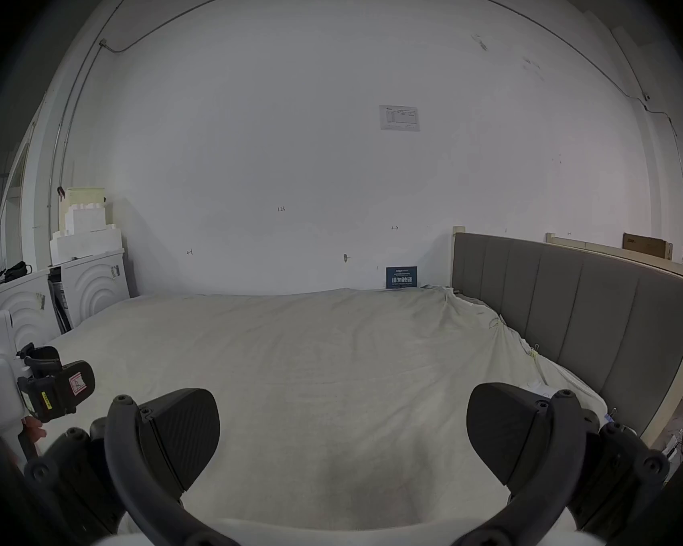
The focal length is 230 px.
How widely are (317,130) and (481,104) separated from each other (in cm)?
106.6

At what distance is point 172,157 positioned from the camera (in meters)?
1.10

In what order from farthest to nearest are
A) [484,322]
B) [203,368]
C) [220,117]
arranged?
1. [220,117]
2. [484,322]
3. [203,368]

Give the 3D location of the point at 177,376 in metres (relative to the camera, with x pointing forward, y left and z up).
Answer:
(0.465, 0.439, -0.272)

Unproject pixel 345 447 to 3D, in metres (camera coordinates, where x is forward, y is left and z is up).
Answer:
(0.315, -0.005, -0.297)

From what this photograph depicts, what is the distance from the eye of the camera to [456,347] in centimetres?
56.1

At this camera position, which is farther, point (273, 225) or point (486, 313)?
point (273, 225)

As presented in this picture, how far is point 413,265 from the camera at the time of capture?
4.032 feet

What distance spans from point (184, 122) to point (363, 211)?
1341mm

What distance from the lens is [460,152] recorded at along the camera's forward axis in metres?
1.09

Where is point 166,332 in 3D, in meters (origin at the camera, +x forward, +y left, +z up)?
(0.690, 0.674, -0.225)

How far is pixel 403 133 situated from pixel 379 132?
13.8 cm

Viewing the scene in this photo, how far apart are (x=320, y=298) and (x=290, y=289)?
25.6 centimetres

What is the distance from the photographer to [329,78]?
100.7cm

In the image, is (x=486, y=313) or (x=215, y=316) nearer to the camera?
(x=486, y=313)

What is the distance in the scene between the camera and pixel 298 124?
1077 mm

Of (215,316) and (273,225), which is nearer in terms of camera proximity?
(215,316)

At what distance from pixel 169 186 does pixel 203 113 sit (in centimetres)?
51.9

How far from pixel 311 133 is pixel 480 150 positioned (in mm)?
996

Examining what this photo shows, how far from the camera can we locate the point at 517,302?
22.48 inches

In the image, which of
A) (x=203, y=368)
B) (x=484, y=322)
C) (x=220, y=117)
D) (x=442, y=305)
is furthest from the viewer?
(x=220, y=117)

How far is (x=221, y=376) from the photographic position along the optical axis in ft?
1.61

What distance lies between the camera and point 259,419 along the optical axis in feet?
1.22
